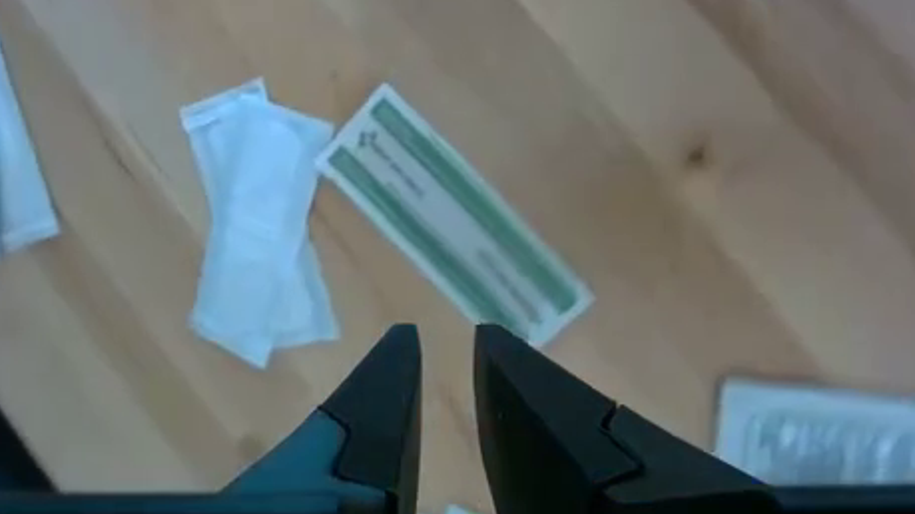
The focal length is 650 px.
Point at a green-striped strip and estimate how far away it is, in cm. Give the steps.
Location: (517, 250)
Endpoints: (378, 101), (572, 305)
Size in pixels = sqrt((572 - 378)^2 + (305 - 101)^2) = 282 px
Physical size: about 8.4 cm
Depth = focal length * physical size / size in pixels = 650 * 8.4 / 282 = 19.4 cm
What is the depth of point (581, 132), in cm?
18.0
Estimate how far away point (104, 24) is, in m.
0.228
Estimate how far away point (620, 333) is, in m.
0.186
